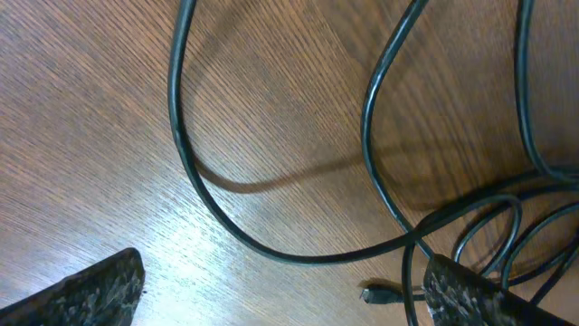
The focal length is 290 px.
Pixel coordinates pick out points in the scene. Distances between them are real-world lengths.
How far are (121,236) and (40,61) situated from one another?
0.105 m

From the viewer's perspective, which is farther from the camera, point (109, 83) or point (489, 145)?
point (489, 145)

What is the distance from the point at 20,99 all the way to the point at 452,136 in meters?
0.228

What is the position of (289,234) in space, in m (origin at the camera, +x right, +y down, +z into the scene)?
(0.000, 0.048, 0.202)

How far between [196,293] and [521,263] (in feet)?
0.970

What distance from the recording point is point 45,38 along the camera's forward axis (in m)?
0.119

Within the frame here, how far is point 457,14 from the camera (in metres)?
0.143

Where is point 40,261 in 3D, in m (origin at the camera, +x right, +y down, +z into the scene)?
(-0.154, 0.060, 0.179)

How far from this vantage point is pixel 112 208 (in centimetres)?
16.7

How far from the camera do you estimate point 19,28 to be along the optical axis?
0.381ft

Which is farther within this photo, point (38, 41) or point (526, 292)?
point (526, 292)

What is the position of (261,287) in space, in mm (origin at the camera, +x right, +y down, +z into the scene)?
(-23, 96, 228)

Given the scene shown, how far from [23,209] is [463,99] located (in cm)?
25.4

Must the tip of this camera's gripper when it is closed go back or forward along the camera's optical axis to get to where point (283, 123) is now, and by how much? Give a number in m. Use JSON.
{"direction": "forward", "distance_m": 0.063}

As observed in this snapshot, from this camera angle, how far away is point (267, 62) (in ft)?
0.459

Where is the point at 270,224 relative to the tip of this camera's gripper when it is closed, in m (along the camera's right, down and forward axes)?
(-0.012, 0.006, 0.099)

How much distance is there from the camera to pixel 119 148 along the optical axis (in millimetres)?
149

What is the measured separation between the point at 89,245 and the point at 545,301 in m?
0.450

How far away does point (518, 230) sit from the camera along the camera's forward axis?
0.813 ft

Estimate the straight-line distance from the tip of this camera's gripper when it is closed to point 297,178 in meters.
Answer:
0.087

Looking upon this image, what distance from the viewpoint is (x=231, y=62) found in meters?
0.137

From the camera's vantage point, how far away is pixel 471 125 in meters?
0.180

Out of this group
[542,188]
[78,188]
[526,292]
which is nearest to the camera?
[78,188]

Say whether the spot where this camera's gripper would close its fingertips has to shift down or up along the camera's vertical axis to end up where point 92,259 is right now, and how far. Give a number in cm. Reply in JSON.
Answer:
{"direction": "down", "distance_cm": 2.7}

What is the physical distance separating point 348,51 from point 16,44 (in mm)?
142

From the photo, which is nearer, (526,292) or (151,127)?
(151,127)

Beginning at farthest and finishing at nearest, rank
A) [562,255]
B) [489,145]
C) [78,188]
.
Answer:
1. [562,255]
2. [489,145]
3. [78,188]
